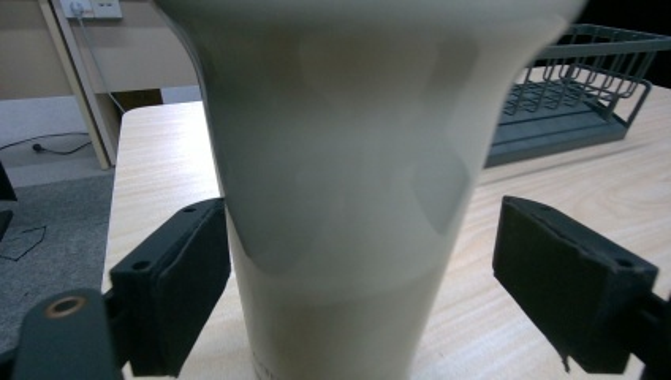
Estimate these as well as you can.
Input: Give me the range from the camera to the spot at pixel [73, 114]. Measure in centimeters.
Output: Approximately 176.2 cm
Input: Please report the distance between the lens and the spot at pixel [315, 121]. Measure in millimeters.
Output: Approximately 68 mm
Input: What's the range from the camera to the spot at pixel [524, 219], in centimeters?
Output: Approximately 8.4 cm
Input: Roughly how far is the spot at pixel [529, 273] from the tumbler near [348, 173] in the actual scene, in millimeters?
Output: Approximately 51 mm
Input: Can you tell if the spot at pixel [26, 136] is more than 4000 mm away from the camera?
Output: No
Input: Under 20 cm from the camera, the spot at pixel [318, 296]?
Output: Yes
